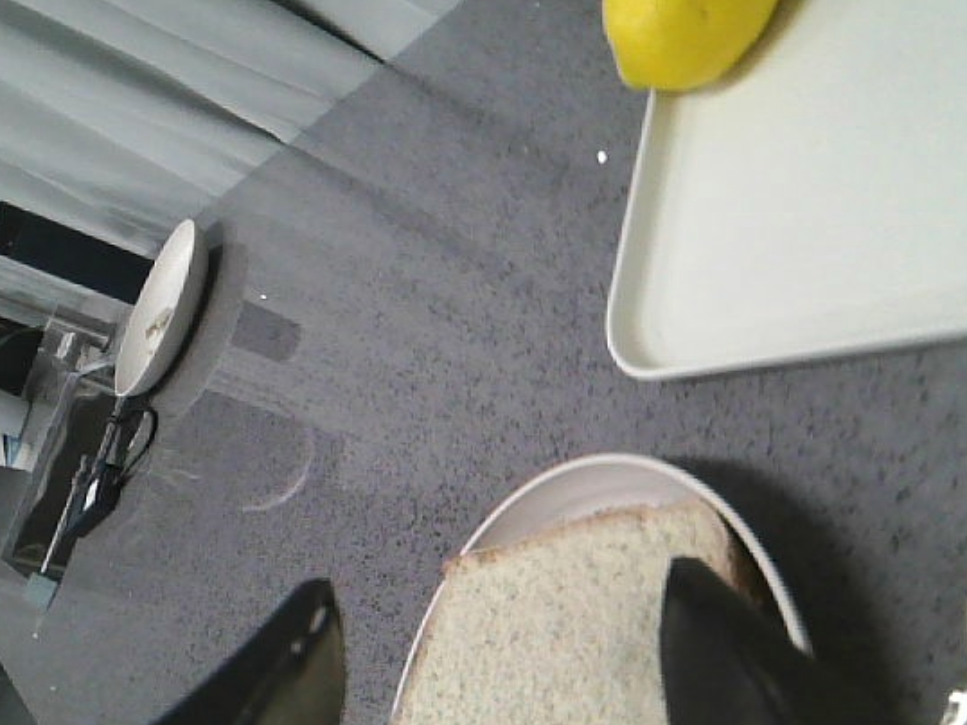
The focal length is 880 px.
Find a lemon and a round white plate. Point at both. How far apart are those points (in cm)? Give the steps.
Lemon: pixel (678, 35), depth: about 33.4 cm
Round white plate: pixel (169, 295), depth: about 103.0 cm
Offset in the image plane: about 44.3 cm
Depth offset = 103.0 - 33.4 = 69.6 cm
Straight-line distance = sqrt(offset in the image plane^2 + depth offset^2) = sqrt(44.3^2 + 69.6^2) = 82.5 cm
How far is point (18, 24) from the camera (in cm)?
83.9
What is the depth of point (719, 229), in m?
0.323
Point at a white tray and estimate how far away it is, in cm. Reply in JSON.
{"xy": [865, 196], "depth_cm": 27.7}
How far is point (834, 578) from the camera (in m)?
0.239
